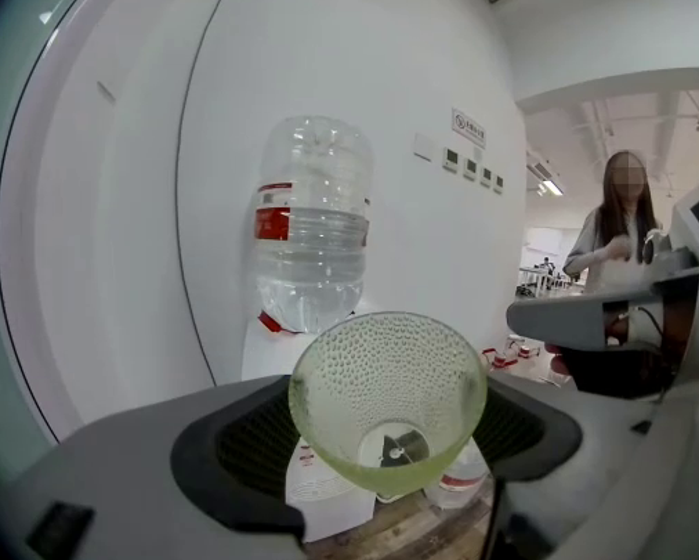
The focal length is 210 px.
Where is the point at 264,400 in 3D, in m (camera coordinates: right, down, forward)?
(-0.034, 0.046, 0.074)

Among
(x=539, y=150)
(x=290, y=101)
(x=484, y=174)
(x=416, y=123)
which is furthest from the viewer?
(x=539, y=150)

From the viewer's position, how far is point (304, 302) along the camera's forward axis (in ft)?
1.32

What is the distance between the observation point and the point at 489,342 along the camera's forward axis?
1.12 m

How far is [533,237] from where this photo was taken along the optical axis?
16.378 ft

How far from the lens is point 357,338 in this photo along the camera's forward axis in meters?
0.10

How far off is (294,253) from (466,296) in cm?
89.7

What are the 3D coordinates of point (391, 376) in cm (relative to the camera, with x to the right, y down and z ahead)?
(2.0, 5.0, 10.0)

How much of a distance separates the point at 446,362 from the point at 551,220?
7.17m

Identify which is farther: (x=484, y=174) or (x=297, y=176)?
(x=484, y=174)

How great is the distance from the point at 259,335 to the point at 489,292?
3.773ft

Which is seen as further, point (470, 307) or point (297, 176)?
point (470, 307)

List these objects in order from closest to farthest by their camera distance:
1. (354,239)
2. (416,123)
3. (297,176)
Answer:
(297,176), (354,239), (416,123)

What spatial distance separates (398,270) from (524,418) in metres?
0.72

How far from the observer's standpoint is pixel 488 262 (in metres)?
0.97

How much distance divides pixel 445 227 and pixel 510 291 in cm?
79.3

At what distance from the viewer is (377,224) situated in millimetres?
688

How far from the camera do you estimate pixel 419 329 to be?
98 millimetres

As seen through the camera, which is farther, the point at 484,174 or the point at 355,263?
the point at 484,174

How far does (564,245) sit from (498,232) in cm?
669.5

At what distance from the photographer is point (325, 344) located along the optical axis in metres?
0.10

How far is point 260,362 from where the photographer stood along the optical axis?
38.6 cm

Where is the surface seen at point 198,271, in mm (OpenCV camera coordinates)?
(-399, -18, 503)
